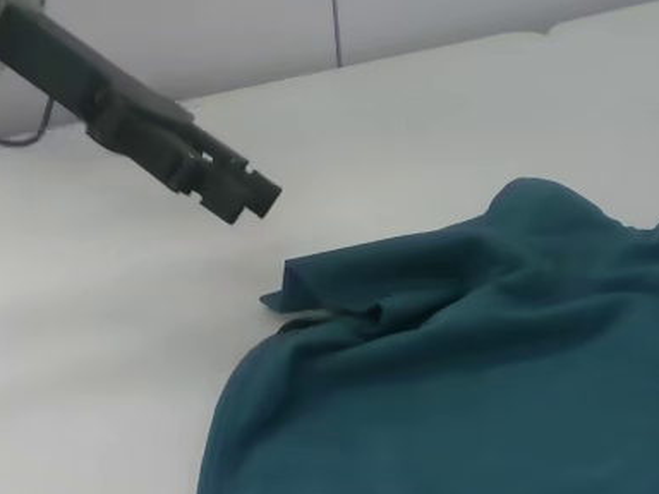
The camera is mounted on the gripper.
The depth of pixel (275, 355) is 20.0 in.
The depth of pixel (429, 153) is 28.0 in.
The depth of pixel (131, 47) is 32.4 in.
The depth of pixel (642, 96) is 29.6 in.
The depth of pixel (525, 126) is 28.8 in.
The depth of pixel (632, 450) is 17.0 in.
